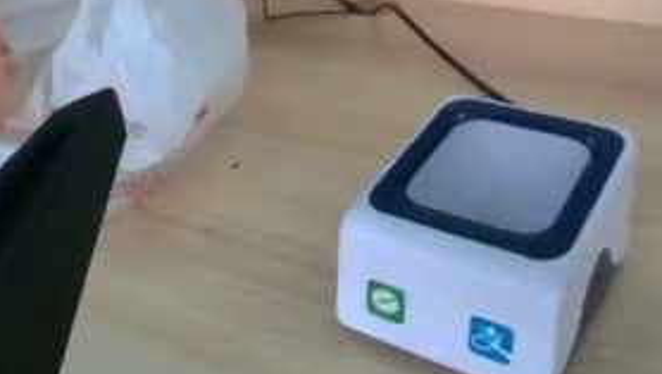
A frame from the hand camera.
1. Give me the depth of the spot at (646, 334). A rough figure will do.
about 0.34m
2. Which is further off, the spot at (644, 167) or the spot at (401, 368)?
the spot at (644, 167)
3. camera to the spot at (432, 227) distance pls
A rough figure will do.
about 0.31m
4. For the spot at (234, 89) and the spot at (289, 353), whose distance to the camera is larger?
the spot at (234, 89)
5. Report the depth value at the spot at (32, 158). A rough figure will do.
about 0.10m
